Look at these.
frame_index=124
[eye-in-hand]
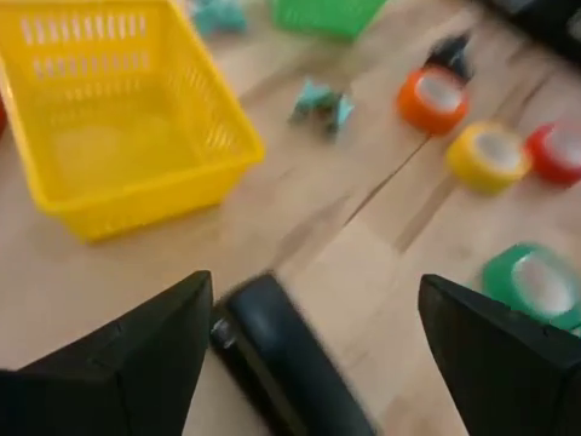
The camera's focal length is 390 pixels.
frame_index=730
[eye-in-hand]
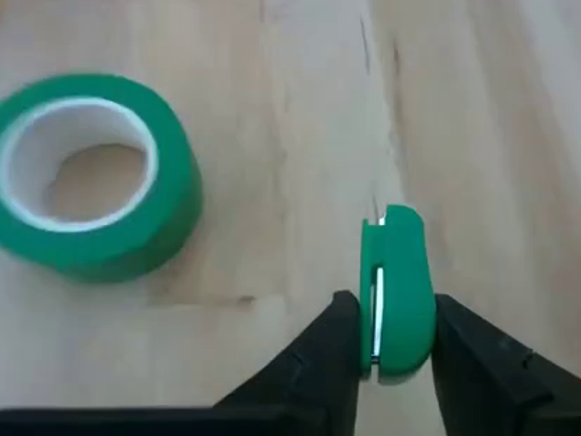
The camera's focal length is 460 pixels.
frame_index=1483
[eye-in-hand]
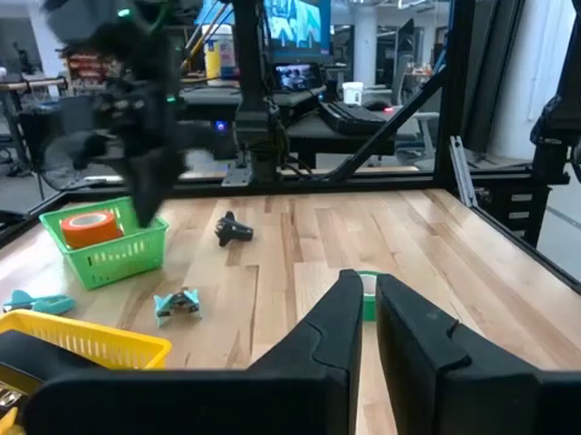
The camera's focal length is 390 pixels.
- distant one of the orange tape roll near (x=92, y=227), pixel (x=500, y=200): pixel (x=500, y=200)
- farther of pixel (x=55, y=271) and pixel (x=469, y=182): pixel (x=469, y=182)
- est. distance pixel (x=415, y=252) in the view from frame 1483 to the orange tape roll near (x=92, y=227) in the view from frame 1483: 40.7 centimeters
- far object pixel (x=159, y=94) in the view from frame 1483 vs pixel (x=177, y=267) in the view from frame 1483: pixel (x=177, y=267) in the view from frame 1483
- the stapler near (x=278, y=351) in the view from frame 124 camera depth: 16.4 centimeters
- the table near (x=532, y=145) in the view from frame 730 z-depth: 17.2 centimeters
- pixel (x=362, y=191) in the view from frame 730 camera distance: 16.1 centimeters
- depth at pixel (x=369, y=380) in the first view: 22.1 centimeters
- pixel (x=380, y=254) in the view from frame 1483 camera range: 51.7 centimeters
